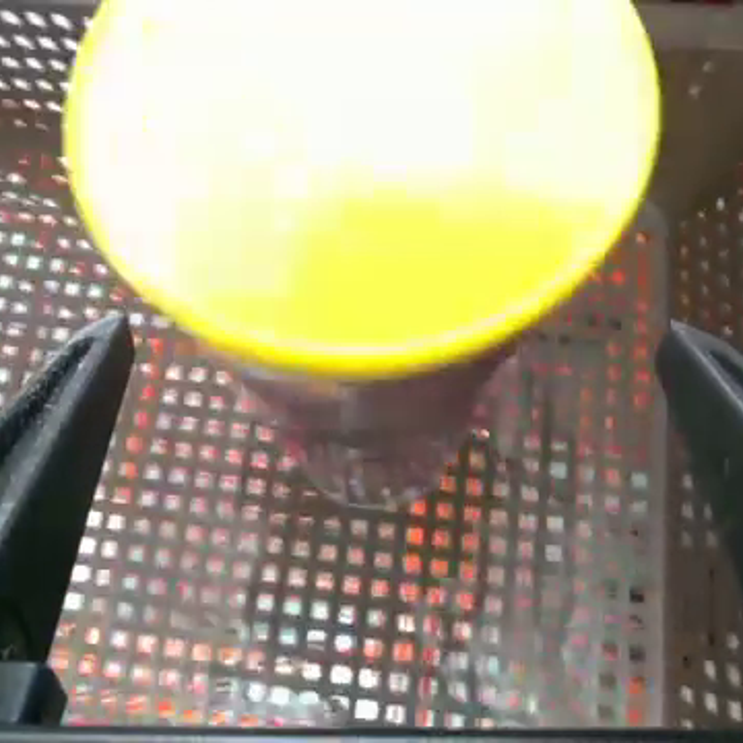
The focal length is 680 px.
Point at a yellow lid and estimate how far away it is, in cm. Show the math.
Location: (362, 164)
Edges: (75, 188), (642, 188)
Size in pixels = 642 - 75 = 567 px
Real size ≈ 6.3 cm
Depth = focal length · real size / size in pixels = 680 · 6.3 / 567 = 7.6 cm
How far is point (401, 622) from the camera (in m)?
0.26
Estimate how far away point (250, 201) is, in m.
0.08
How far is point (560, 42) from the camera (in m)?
0.08
